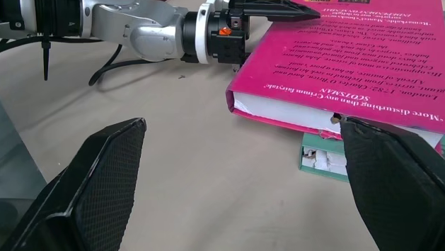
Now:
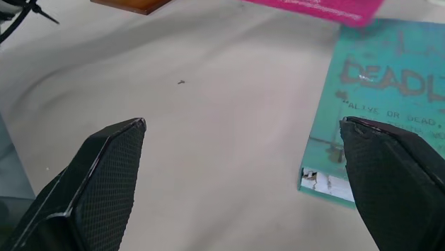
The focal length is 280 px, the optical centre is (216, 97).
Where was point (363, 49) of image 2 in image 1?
hidden
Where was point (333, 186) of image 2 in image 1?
[332, 162]
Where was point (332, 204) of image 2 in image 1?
[332, 180]
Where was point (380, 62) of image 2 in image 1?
hidden
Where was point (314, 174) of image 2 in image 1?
[313, 152]
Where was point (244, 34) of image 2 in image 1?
hidden
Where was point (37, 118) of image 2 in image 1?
[45, 117]
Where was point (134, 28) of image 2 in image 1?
hidden
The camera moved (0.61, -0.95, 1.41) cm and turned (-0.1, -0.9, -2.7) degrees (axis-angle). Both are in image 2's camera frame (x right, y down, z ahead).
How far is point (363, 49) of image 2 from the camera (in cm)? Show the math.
Match in image 1: hidden, so can't triangulate
Depth ~ 29.2 cm
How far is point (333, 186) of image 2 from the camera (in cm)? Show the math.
Match in image 1: (332, 162)
Lens distortion: small
With the camera's turn undone = (332, 162) rotated by (0.1, 0.9, 2.7) degrees = (334, 167)
Shift in y = 167 - 186 = -19 px
Pixels from centre = 167 - 97 = 70 px
Depth = (focal length * move down - pixels from centre * move ahead) / shift = (280 * (-0.95) - 70 * 1.41) / (-19) = (-266 - 98.7) / (-19) = -364.7 / (-19) = 19.2 cm
